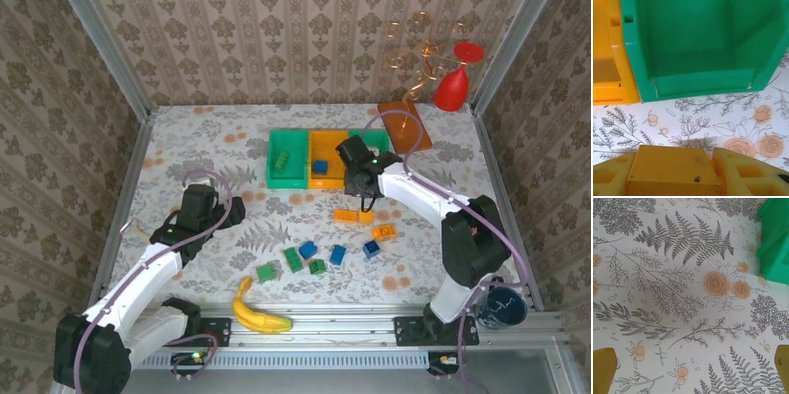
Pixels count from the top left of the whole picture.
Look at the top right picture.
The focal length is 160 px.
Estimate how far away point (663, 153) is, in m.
0.078
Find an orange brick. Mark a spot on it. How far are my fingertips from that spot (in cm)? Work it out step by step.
Where the fingertips would meet: at (674, 158), depth ≈ 9.3 cm
Orange brick: at (672, 173), depth ≈ 6.3 cm
Forward = object depth - fingertip depth = 6.3 - 9.3 = -3.0 cm
Right of the fingertips ≈ -0.1 cm
Down from the fingertips ≈ -0.5 cm
Distance = sqrt(forward^2 + right^2 + down^2) = sqrt((-3.0)^2 + (-0.1)^2 + (-0.5)^2) = 3.0 cm
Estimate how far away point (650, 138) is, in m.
0.186
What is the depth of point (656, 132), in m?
0.186
